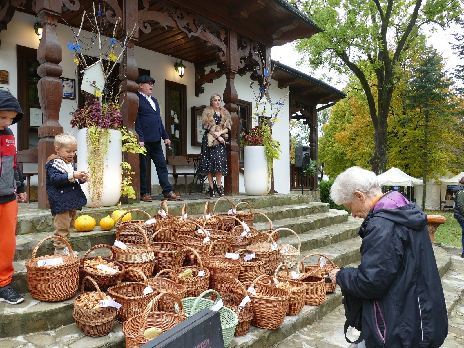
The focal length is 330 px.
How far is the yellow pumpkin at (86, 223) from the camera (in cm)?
360.2
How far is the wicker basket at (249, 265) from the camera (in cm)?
330.7
